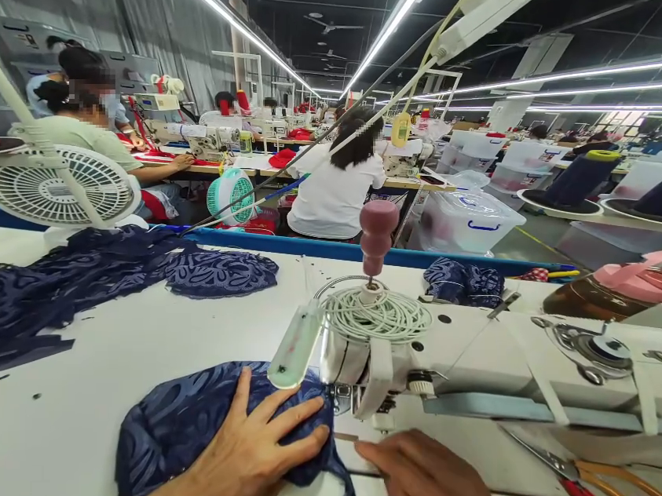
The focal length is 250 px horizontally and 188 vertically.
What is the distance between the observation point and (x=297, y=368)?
190 millimetres

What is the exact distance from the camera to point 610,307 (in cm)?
47.1

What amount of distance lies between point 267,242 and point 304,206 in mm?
418

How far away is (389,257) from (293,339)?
1.664 ft

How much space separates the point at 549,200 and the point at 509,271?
15.03 inches

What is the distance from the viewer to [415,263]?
2.268ft

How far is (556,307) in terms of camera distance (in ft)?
1.760

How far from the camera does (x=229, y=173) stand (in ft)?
3.411

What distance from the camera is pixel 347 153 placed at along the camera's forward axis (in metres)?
0.893

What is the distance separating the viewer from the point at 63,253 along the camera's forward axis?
0.461m

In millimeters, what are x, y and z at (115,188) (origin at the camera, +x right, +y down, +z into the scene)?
(-455, -166, 492)

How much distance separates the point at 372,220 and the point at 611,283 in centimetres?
54.5

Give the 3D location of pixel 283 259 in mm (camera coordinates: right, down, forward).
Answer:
(-111, 35, 572)

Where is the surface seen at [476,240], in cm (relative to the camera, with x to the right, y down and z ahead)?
(84.4, -6.1, 148.0)

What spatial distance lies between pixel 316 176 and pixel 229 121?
2.869 ft

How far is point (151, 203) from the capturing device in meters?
1.261

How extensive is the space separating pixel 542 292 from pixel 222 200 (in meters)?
1.123

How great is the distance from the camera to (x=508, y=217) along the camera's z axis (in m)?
1.364
